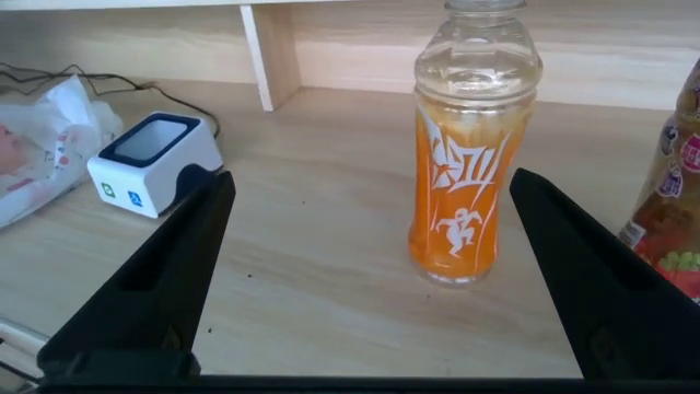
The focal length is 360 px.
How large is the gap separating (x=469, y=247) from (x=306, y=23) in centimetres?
42.5

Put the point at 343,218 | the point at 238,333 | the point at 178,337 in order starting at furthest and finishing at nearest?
the point at 343,218 > the point at 238,333 > the point at 178,337

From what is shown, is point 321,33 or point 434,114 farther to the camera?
point 321,33

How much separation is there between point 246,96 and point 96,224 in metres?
0.30

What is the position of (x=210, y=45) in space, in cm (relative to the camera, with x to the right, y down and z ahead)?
(-24.2, -26.7, 62.5)

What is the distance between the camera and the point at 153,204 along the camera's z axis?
356mm

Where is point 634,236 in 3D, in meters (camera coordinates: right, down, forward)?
(0.193, 0.026, 0.241)

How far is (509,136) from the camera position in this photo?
204 mm

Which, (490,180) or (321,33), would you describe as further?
(321,33)

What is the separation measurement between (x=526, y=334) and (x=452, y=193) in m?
0.10

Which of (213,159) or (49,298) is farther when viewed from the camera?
(213,159)

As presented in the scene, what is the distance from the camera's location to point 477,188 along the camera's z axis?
0.734ft

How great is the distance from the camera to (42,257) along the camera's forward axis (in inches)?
13.37

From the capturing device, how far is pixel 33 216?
0.39m

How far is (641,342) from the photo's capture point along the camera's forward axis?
0.228ft

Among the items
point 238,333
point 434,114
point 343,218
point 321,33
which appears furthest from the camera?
point 321,33

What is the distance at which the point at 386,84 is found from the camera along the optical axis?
53.6 cm

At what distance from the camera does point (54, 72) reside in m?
0.84

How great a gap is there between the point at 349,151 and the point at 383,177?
67 millimetres

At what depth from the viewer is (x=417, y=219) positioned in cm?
26.5

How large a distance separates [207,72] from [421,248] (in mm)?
579

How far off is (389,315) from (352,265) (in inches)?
2.09

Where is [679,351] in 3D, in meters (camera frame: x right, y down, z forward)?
(0.059, 0.027, 0.064)
